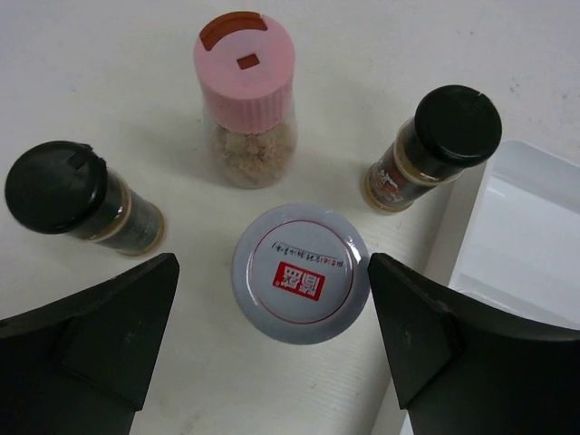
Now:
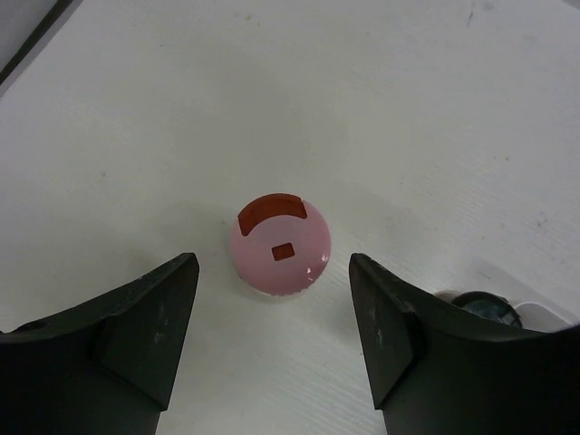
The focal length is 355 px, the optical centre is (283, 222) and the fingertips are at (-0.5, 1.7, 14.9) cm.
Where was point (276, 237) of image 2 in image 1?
[240, 50]
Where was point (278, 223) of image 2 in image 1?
[240, 37]
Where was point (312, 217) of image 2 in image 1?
[273, 30]
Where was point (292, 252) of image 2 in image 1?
[257, 61]
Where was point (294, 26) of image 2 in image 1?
out of view
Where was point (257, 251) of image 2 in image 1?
[223, 64]
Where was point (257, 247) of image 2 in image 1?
[222, 61]
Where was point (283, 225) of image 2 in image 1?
[245, 38]
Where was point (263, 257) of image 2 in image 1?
[229, 69]
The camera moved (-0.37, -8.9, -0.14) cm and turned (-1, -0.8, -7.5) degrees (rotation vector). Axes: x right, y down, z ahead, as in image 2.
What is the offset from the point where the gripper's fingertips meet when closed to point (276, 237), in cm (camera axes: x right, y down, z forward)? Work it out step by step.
Same point in image 1: (240, 50)
Lens distortion: small
With the camera's turn undone = (240, 50) rotated by (1, 0.8, 7.5) degrees = (268, 39)
Parallax in y = 39 - 237 = -198 px
Pixels from centre = 39 - 222 = -183 px
Depth = (focal length · move down - pixels from centre · move ahead) / parallax = (355 · (-8.9) - (-183) · (-0.14)) / (-198) = (-3159.5 - 25.62) / (-198) = -3185.12 / (-198) = 16.1 cm
Right of the camera = (x - centre x) · depth / focal length = (276 - 283) · 16.1 / 355 = -0.3 cm
Down from the camera = (y - centre y) · depth / focal length = (237 - 222) · 16.1 / 355 = 0.7 cm
From the fingertips = (right, down, depth) - fingertips = (-0.3, 0.7, 16.1) - (-0.5, 1.7, 14.9) = (0.2, -1.0, 1.2) cm
Is that point where the fingertips would close? maybe
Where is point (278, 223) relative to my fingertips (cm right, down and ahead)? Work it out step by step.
Same point in image 1: (240, 37)
Lens distortion: small
With the camera's turn undone = (240, 37) rotated by (1, 0.8, 7.5) degrees = (270, 26)
Parallax in y = 26 - 223 = -197 px
Pixels from centre = 26 - 222 = -196 px
Depth = (focal length · move down - pixels from centre · move ahead) / parallax = (355 · (-8.9) - (-196) · (-0.14)) / (-197) = (-3159.5 - 27.44) / (-197) = -3186.94 / (-197) = 16.2 cm
Right of the camera = (x - centre x) · depth / focal length = (278 - 283) · 16.2 / 355 = -0.2 cm
Down from the camera = (y - centre y) · depth / focal length = (223 - 222) · 16.2 / 355 = 0.0 cm
From the fingertips = (right, down, depth) - fingertips = (-0.2, 0.0, 16.2) - (-0.5, 1.7, 14.9) = (0.3, -1.7, 1.3) cm
Is that point where the fingertips would close? no
